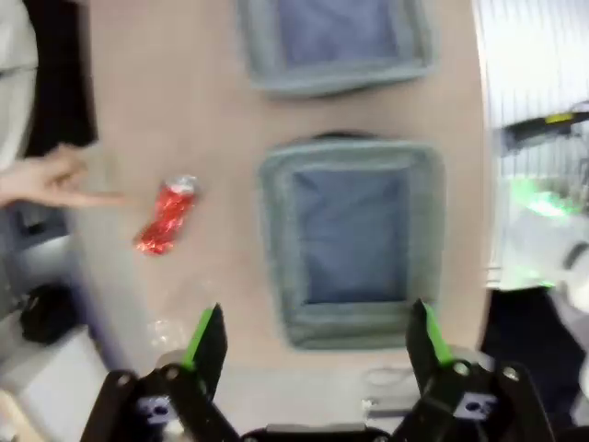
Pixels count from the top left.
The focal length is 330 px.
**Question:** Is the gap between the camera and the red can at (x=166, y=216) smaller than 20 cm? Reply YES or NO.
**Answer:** NO

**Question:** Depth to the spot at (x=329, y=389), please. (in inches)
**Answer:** 66.1 in

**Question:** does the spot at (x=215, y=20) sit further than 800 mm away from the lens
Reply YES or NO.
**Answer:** NO

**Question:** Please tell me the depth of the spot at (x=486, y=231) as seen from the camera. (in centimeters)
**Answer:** 44.4 cm

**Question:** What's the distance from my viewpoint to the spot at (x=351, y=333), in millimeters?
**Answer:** 484 mm

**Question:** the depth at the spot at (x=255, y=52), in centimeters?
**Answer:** 37.9 cm

